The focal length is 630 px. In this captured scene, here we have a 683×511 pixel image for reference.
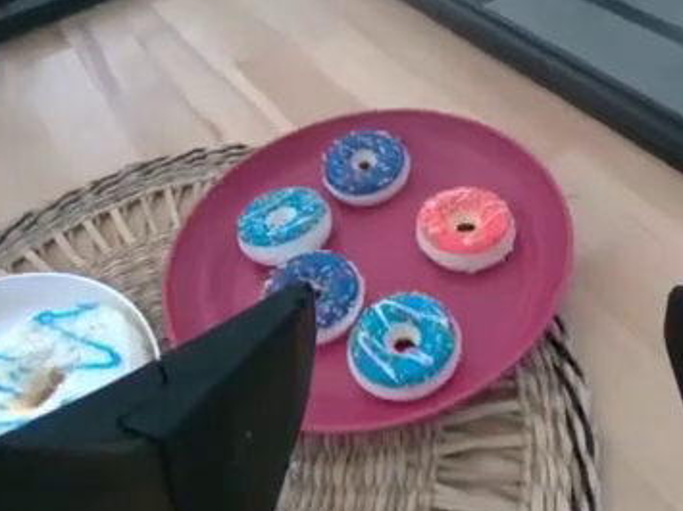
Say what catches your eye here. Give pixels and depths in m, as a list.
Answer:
- red plate [372, 271]: 0.322 m

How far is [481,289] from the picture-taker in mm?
296

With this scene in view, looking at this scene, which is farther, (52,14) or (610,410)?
(52,14)

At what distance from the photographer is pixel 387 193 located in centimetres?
34.5

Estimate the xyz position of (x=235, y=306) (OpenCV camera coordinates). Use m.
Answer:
(-0.050, 0.025, 0.321)

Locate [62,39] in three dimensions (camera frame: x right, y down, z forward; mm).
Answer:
(-239, -189, 577)

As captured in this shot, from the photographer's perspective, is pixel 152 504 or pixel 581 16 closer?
pixel 152 504

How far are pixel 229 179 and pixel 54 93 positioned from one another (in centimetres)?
23.9

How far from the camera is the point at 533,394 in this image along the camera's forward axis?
0.266m

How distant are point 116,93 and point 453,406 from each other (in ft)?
1.250

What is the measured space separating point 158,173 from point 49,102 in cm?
15.5

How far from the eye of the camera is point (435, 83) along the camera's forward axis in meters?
0.433

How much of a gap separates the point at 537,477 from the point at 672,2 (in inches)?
86.86

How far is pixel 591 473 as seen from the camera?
0.239m

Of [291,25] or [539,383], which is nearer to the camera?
[539,383]

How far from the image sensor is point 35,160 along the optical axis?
0.464 m

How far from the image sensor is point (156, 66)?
51.7 centimetres

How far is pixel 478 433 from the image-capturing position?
0.262 meters
